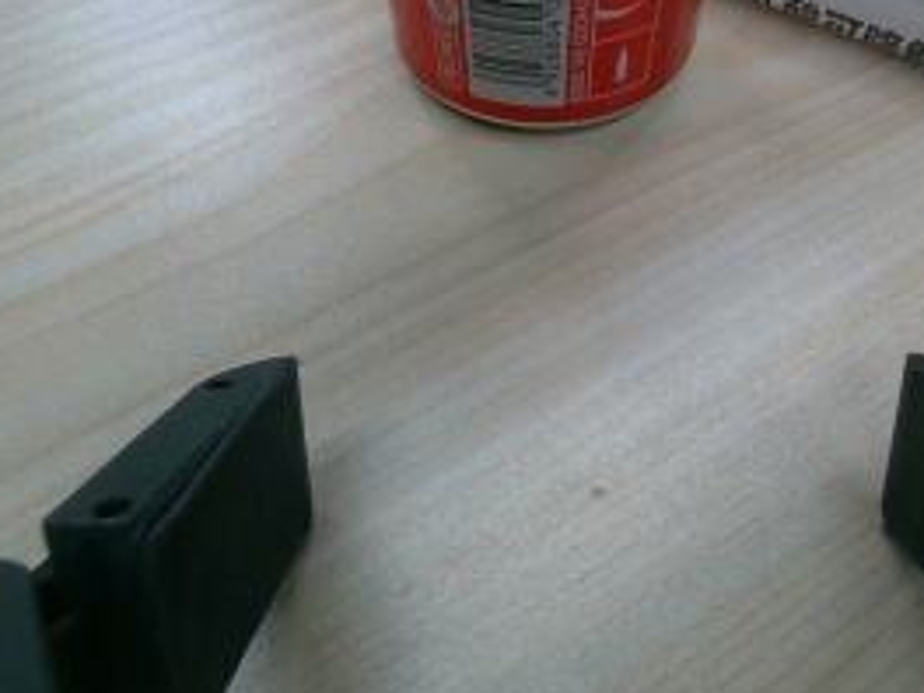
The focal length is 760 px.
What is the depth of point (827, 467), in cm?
10.8
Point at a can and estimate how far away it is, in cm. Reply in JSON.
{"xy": [544, 15], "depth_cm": 11.2}
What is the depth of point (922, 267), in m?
0.124
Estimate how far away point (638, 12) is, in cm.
11.6
